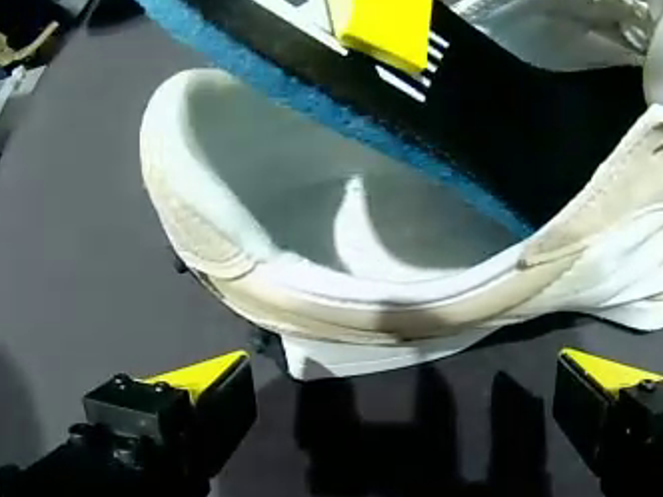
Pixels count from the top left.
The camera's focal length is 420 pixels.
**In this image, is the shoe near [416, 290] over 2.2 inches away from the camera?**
yes

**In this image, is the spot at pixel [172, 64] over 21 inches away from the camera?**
no

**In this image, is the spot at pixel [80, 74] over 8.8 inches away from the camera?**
yes

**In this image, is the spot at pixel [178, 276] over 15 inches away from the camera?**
no

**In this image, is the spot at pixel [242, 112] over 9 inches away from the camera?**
no

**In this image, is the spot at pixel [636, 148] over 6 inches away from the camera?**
no

